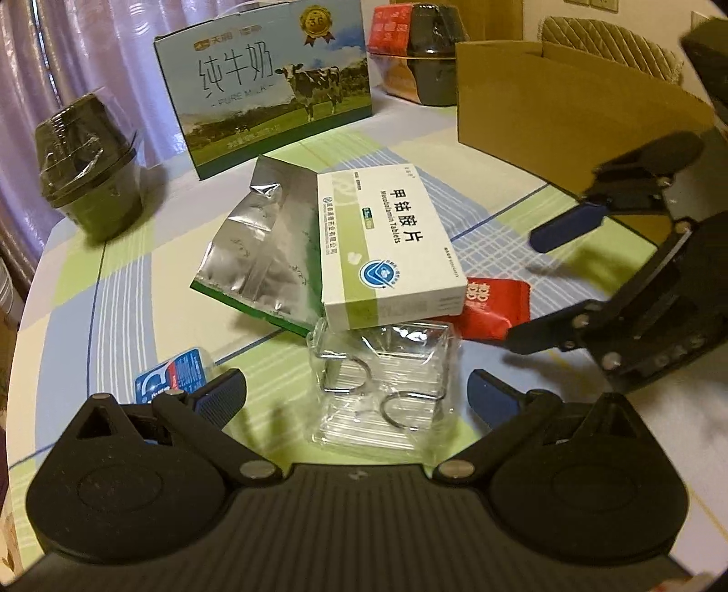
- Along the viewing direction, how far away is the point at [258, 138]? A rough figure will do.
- The depth is 40 cm.
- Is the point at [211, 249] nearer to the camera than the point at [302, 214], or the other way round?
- the point at [211, 249]
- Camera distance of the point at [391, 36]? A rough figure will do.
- Approximately 43 cm.
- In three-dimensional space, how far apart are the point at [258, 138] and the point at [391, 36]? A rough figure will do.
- That's roughly 27 cm.
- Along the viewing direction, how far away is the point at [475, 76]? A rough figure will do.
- The camera is 30 cm from the point at [475, 76].
